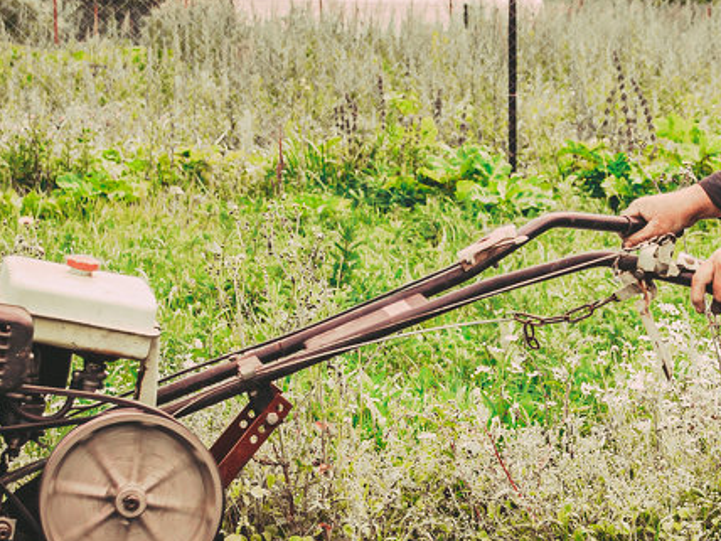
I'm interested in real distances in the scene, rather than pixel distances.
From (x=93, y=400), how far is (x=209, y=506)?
0.36 metres

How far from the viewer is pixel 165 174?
10.5 meters

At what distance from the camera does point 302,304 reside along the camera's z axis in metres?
5.84

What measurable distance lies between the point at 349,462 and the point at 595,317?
2221mm

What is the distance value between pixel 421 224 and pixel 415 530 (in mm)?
4024

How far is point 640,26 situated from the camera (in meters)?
14.5

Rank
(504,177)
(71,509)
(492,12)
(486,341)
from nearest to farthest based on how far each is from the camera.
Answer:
(71,509) < (486,341) < (504,177) < (492,12)

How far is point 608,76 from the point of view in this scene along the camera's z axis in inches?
484

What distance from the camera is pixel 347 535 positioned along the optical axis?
4.50 metres

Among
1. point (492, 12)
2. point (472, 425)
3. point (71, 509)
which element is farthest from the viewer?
point (492, 12)

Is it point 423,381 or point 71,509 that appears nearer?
point 71,509

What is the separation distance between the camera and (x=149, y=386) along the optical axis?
3.20m

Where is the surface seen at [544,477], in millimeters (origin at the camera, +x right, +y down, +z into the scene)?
(649, 730, 4640)

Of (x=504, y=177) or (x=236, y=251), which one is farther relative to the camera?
(x=504, y=177)

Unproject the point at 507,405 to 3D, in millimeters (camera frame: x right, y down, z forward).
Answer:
(605, 552, 5423)

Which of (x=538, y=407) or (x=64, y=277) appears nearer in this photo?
(x=64, y=277)

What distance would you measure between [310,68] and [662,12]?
5.62 m

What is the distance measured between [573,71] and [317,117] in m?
2.63

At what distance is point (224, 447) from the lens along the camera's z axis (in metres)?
3.46

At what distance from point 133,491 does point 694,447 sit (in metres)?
2.46

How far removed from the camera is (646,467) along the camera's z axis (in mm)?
4693

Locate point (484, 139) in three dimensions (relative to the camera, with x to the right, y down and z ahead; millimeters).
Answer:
(1022, -1076, 10904)

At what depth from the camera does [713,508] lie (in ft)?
15.1
